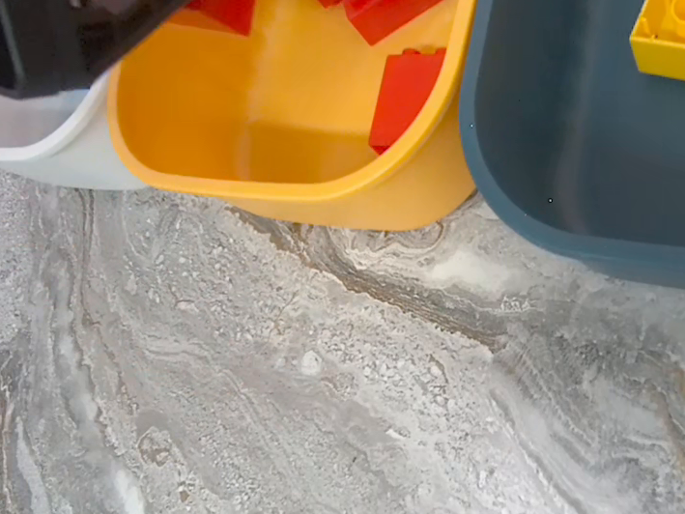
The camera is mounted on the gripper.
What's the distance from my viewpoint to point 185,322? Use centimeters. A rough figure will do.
34 cm

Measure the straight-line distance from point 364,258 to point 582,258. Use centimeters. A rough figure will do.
13 cm

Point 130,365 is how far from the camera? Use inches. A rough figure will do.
14 in

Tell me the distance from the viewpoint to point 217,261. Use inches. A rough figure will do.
13 in

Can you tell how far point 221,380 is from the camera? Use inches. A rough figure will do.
12 in

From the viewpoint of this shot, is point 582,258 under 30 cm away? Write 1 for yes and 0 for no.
1

